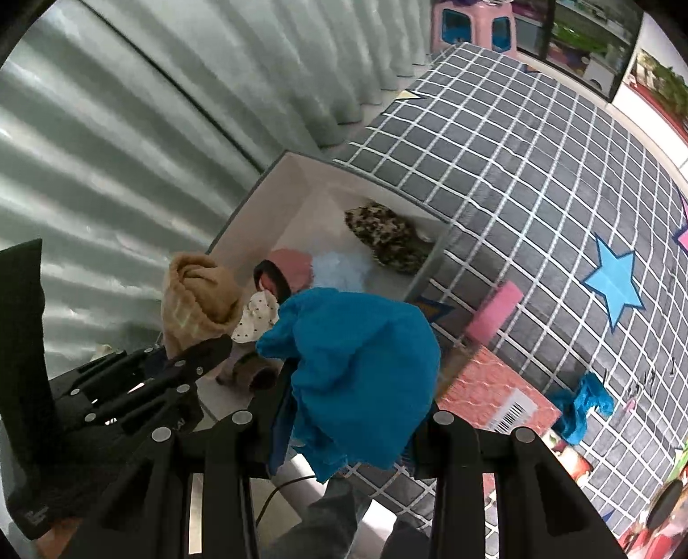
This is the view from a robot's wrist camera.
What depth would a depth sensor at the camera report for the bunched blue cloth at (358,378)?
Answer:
The bunched blue cloth at (358,378) sits about 0.079 m away.
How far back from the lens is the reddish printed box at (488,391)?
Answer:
That's 0.133 m.
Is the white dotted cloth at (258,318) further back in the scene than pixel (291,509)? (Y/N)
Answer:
N.
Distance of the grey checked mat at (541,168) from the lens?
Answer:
Looks like 0.288 m.
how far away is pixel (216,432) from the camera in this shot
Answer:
It's 0.066 m away.
